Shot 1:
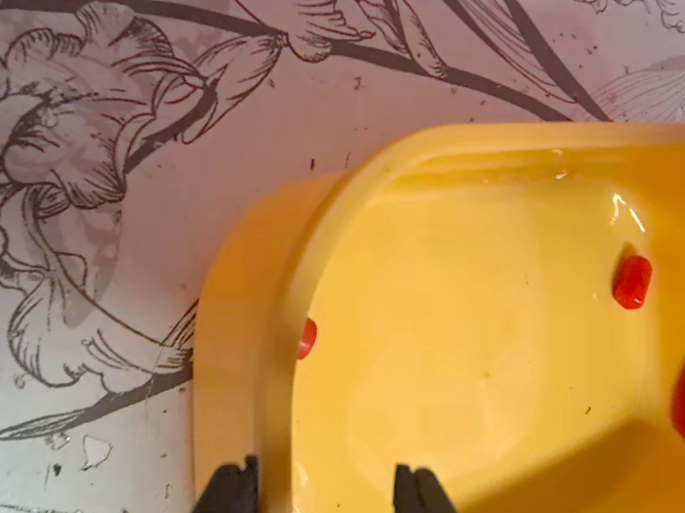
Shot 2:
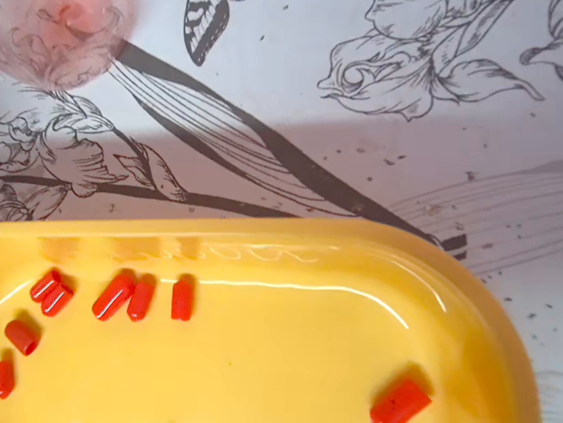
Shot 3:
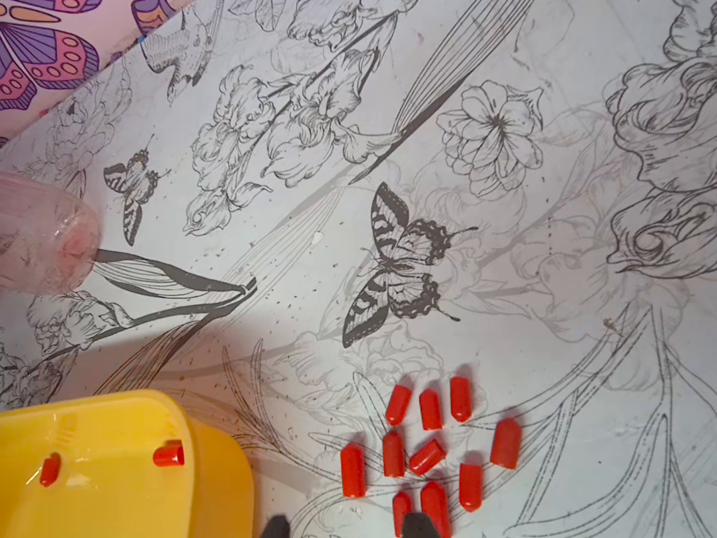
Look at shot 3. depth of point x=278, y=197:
31cm
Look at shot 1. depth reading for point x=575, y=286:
24cm
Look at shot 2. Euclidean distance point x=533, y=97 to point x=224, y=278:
14cm
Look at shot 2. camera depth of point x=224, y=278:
21cm
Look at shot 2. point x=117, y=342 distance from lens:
21cm
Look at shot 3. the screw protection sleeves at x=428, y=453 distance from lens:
21cm
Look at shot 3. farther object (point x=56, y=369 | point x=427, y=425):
point x=56, y=369
